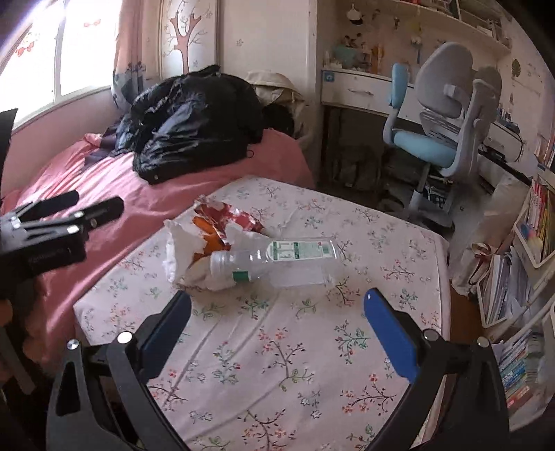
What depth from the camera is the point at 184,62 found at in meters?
1.06

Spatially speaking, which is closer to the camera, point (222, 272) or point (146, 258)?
point (222, 272)

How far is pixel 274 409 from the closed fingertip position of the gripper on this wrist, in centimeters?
13.8

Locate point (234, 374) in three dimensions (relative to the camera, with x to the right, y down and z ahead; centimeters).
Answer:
(-4.5, 14.8, 18.5)

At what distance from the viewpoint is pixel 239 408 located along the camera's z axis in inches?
6.08

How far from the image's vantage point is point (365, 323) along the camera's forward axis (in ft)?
0.76

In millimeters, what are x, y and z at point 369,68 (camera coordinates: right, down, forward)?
(613, -1087, 999)

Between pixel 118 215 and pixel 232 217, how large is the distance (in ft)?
0.78

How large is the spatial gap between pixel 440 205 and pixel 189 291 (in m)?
1.43

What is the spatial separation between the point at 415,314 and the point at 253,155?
563mm

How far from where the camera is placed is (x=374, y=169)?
129.8cm

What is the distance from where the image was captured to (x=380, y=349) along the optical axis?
0.20 m

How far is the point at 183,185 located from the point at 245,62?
105.1 cm

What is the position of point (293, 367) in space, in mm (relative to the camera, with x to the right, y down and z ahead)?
(17, 143, 193)

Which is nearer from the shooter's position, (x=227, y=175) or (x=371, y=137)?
(x=227, y=175)

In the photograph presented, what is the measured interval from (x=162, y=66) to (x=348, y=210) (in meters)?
1.84

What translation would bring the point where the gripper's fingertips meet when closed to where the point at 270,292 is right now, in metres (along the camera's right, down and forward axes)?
(-0.011, 0.042, 0.145)

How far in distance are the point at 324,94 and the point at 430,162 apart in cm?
68.0

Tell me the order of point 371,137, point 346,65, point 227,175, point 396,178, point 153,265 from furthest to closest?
point 371,137 > point 396,178 > point 346,65 > point 227,175 > point 153,265

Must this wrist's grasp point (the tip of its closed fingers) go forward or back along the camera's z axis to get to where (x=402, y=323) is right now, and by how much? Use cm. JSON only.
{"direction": "back", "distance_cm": 5.7}

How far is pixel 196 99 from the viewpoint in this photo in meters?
0.52

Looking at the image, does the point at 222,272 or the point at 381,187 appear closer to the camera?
the point at 222,272

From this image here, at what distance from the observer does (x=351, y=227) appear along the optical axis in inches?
15.08

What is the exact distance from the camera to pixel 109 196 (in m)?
0.39

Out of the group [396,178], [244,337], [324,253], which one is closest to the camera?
[244,337]

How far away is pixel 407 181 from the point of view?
1.18 metres

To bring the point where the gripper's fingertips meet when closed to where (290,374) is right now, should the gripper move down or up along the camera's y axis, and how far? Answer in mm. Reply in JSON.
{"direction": "down", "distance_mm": 111}
